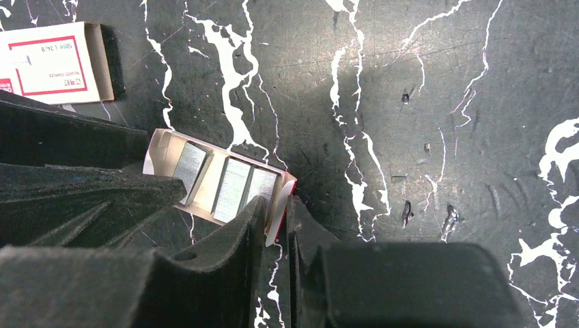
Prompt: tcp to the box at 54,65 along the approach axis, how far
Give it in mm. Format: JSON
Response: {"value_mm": 57}

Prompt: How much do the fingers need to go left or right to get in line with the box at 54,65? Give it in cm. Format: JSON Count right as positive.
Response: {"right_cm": -11.3}

